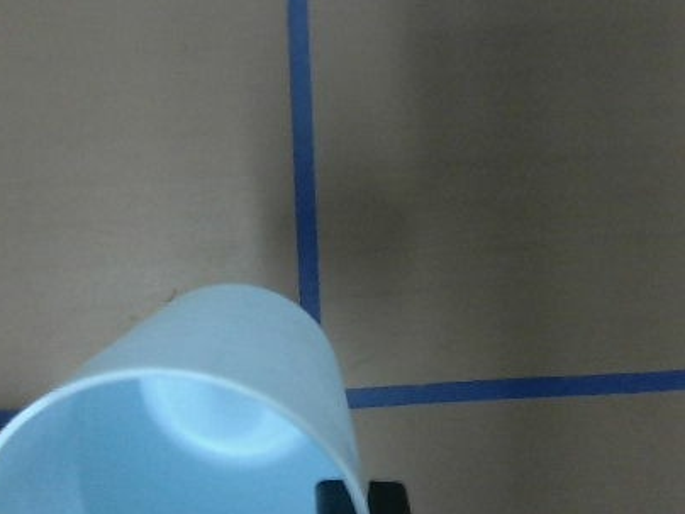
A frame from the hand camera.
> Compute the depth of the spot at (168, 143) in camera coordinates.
Roughly 37.7 cm.
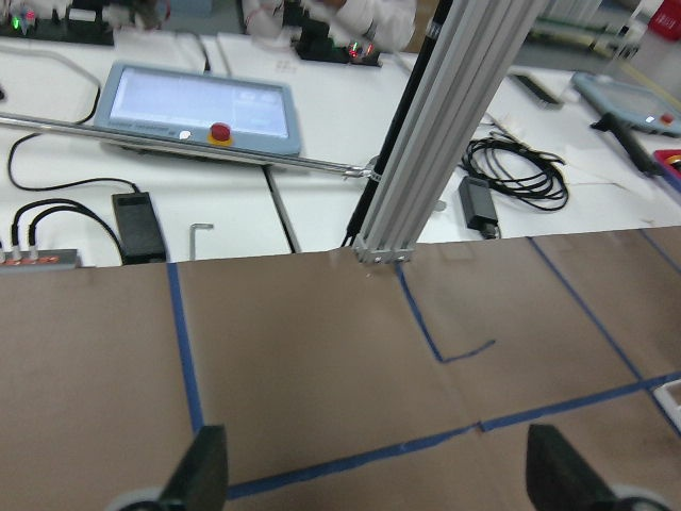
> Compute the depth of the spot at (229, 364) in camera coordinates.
Roughly 44.9 cm.
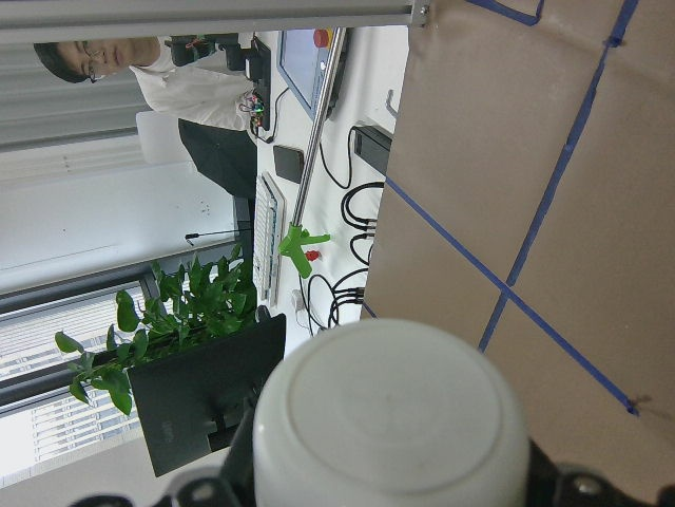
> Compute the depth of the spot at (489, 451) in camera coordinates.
Roughly 10.5 cm.
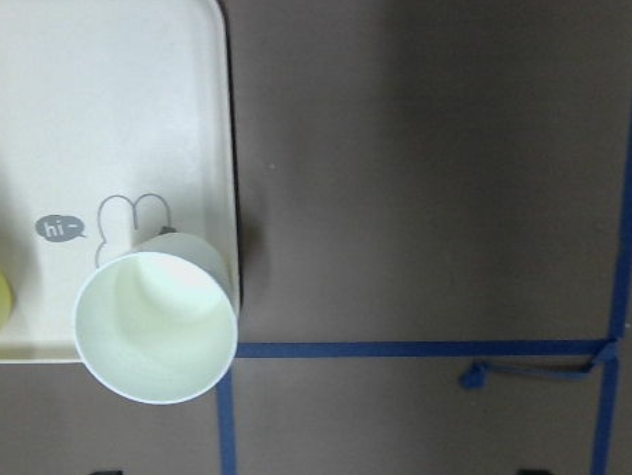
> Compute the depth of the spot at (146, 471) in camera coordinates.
Roughly 40.6 cm.
